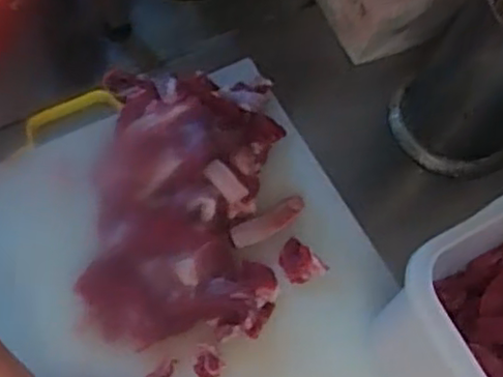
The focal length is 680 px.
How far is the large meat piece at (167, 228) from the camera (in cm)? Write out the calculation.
Endpoints: (148, 80), (148, 349)
Physical span ≈ 21.5 cm
Apparent span = 349 - 80 = 269 px
Distance from the camera = focal length × physical span / apparent span = 680 × 21.5 / 269 = 54.3 cm
